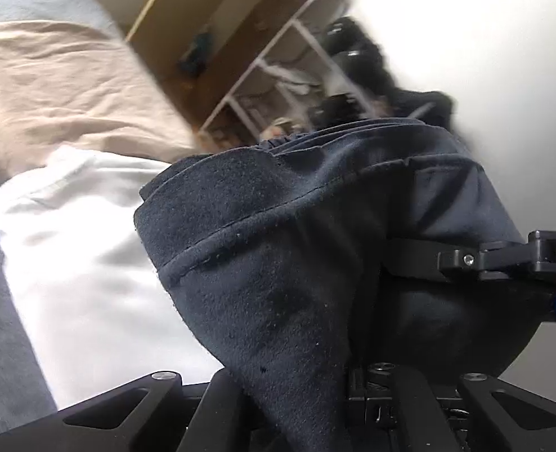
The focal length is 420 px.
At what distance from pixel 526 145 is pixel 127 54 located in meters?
1.041

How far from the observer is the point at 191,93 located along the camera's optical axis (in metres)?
1.344

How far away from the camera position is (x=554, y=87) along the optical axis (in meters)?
0.938

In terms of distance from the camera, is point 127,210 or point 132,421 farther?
point 127,210

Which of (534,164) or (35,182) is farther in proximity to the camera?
(534,164)

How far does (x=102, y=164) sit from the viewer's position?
0.247 metres

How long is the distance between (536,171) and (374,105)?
504 millimetres

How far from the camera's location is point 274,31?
1161 mm

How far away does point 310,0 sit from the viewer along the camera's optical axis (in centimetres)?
101.2

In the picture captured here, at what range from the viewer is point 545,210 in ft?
3.426

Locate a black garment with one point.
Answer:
[295, 283]

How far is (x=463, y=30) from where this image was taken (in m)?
1.015

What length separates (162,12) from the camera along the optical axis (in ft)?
3.381

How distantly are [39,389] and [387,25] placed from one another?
1.222m

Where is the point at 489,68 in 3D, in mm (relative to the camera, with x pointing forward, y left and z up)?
(1013, -572, 447)

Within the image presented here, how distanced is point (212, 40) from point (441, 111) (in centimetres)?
75.9

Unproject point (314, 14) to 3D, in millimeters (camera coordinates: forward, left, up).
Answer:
(1052, -86, 576)

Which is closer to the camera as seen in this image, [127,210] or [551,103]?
[127,210]
